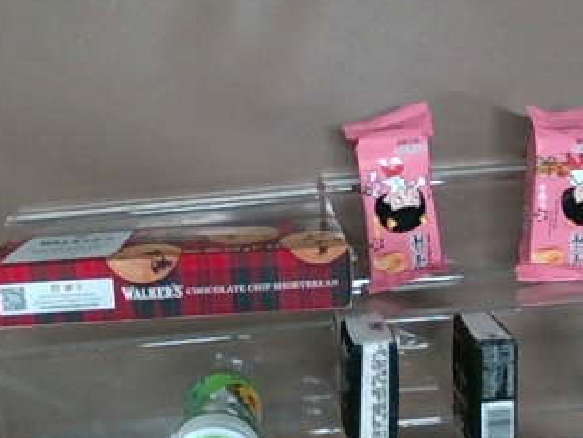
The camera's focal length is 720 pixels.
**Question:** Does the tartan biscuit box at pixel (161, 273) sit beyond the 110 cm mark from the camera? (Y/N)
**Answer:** N.

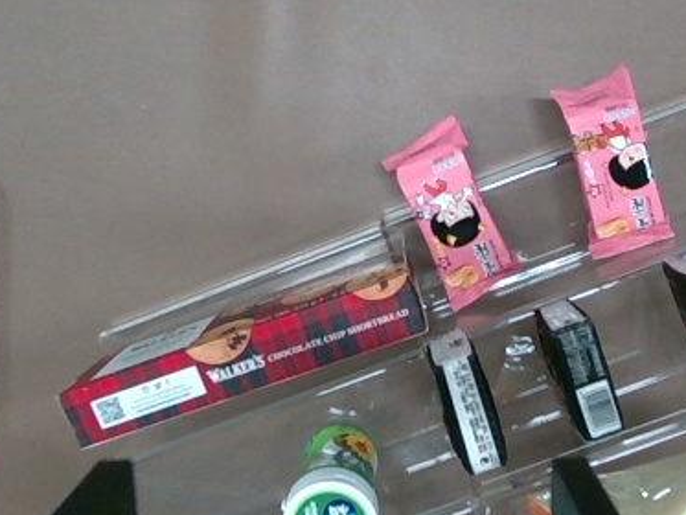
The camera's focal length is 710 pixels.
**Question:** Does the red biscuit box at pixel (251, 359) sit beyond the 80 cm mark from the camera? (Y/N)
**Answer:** N.

